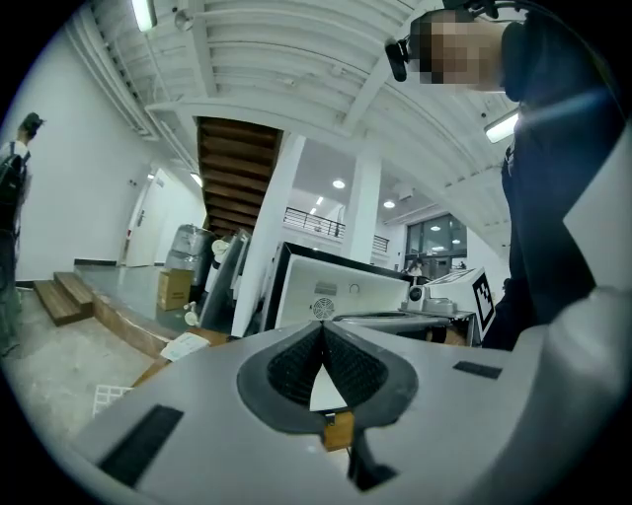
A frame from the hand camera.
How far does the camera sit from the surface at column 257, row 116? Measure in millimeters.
It's roughly 1293 mm from the lens.
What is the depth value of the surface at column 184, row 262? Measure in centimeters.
The surface at column 184, row 262 sits about 167.1 cm away.
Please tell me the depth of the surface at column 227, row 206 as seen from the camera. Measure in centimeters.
247.5 cm or so.
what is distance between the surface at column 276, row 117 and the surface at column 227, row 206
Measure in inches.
It comes to 71.9 in.
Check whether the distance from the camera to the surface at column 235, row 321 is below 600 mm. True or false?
false
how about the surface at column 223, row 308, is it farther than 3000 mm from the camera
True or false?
false
